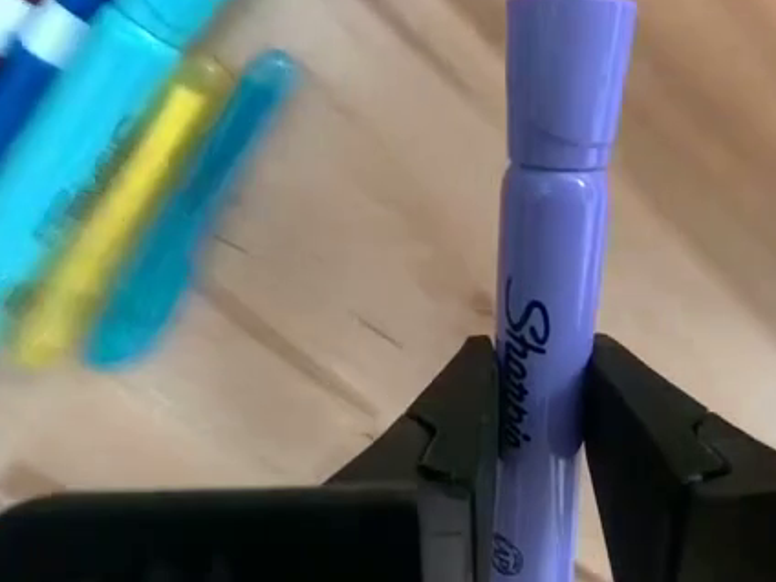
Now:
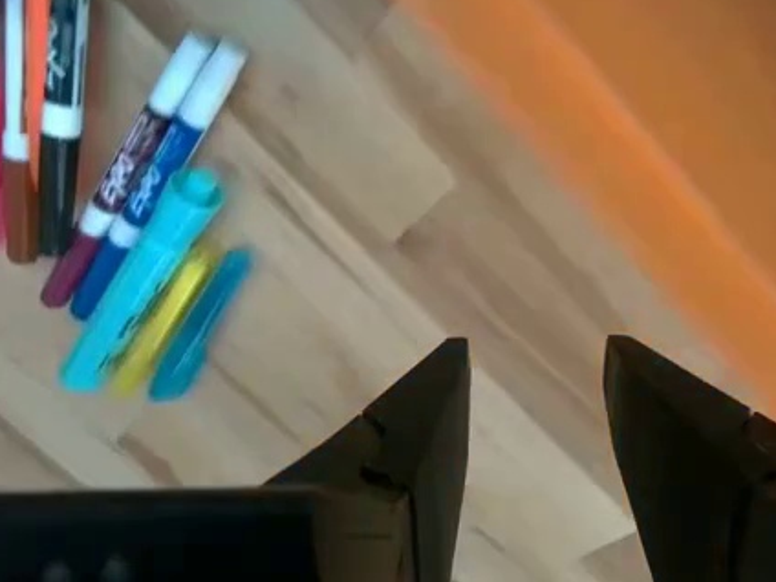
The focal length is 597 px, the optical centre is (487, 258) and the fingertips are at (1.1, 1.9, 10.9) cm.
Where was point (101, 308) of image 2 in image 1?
out of view
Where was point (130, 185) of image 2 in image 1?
out of view
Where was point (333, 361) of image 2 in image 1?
[423, 245]
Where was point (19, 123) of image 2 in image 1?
out of view
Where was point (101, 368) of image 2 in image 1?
out of view
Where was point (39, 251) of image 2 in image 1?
out of view
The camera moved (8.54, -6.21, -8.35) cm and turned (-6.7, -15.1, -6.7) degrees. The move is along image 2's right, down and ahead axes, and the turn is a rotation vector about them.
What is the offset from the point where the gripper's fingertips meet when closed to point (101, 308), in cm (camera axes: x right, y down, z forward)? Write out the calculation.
In image 1: out of view, so can't triangulate
Depth ≈ 23.4 cm
Right of the camera ≈ -15.3 cm
Down from the camera ≈ 2.0 cm
From the fingertips = (right, down, depth) - fingertips = (-15.3, 2.0, 23.4) - (1.1, 1.9, 10.9) = (-16.4, 0.1, 12.5) cm
Is that point where the fingertips would close? no
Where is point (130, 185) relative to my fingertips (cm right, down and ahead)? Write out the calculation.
In image 1: out of view, so can't triangulate
Depth ≈ 21.3 cm
Right of the camera ≈ -12.9 cm
Down from the camera ≈ -2.6 cm
From the fingertips = (right, down, depth) - fingertips = (-12.9, -2.6, 21.3) - (1.1, 1.9, 10.9) = (-14.0, -4.5, 10.4) cm
Is that point where the fingertips would close? no
